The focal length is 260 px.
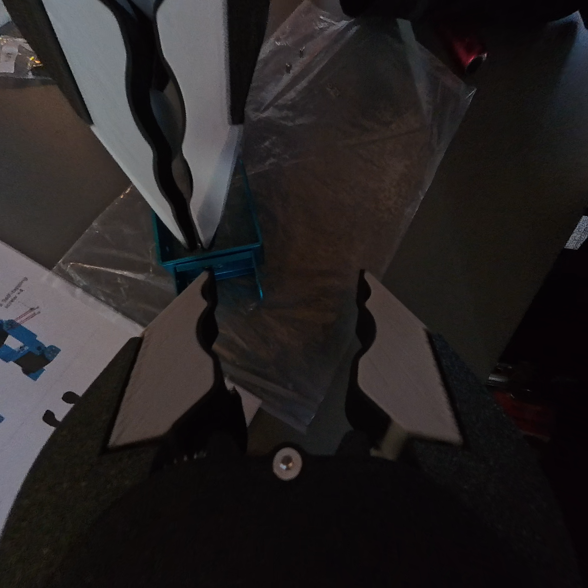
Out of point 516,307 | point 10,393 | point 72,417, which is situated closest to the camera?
point 72,417

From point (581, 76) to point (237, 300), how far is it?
1.169ft

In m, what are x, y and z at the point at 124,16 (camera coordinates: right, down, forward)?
(-0.060, -0.098, 0.092)

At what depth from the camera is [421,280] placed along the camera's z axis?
0.17 m

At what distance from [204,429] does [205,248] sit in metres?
0.10

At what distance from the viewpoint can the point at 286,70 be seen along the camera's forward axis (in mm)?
213

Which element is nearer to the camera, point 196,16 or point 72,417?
point 72,417

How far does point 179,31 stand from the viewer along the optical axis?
0.09 m

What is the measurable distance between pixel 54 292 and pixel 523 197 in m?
0.32

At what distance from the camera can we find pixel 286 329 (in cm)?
15.4

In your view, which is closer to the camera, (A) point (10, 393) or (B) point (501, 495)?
(B) point (501, 495)

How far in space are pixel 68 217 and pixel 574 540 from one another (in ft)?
1.28

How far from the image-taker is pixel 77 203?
0.17 meters

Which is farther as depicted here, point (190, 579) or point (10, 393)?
point (10, 393)

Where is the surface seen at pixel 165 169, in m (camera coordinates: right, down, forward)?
(-0.061, -0.059, 0.123)

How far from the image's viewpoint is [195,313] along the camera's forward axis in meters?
0.10

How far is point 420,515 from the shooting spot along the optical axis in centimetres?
4.5

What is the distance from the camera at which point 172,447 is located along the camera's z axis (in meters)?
0.06

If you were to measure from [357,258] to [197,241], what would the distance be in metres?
0.10

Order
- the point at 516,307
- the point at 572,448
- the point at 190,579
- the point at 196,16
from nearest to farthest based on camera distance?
the point at 190,579 < the point at 196,16 < the point at 516,307 < the point at 572,448

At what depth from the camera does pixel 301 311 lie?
15.8cm

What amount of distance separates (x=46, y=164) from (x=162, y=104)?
0.11 m

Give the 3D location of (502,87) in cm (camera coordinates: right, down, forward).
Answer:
(17.6, -17.5, 22.3)
